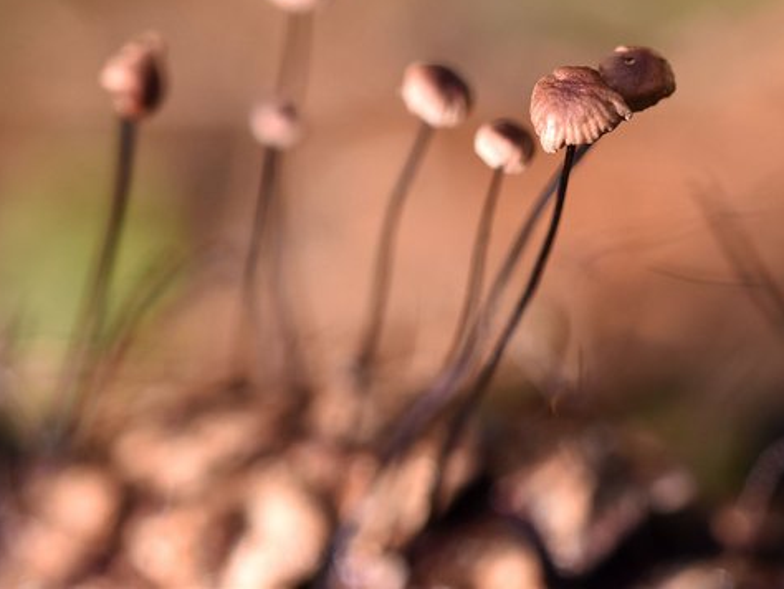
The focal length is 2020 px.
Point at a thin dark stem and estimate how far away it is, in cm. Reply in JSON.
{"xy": [505, 338], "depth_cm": 14.5}
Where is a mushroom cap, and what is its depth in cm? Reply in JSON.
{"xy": [574, 108], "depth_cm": 12.8}
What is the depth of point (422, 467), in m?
0.158
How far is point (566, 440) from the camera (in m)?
0.165
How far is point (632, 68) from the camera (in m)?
0.134
